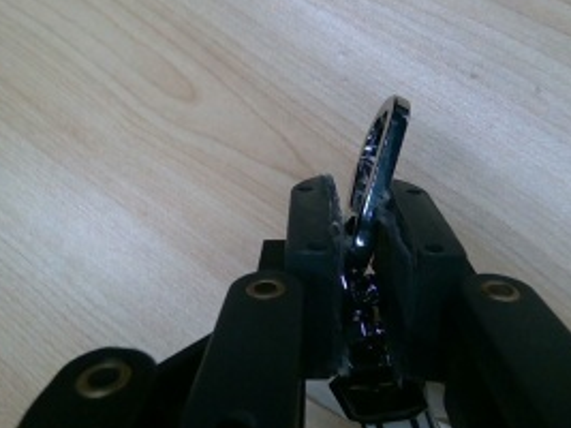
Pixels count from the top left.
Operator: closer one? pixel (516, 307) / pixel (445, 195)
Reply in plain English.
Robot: In the comparison between pixel (516, 307) and pixel (445, 195), the closer to the camera is pixel (516, 307).
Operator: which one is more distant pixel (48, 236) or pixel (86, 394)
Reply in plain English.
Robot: For pixel (48, 236) versus pixel (86, 394), the deeper object is pixel (48, 236).
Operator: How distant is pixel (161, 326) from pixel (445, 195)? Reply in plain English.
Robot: Pixel (161, 326) lies at a distance from pixel (445, 195) of about 9.7 centimeters.
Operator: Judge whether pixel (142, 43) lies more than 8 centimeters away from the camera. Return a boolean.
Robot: true
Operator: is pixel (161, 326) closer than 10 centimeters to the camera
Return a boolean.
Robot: false
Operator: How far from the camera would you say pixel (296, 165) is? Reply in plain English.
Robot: Looking through the camera, pixel (296, 165) is about 14.8 centimeters away.
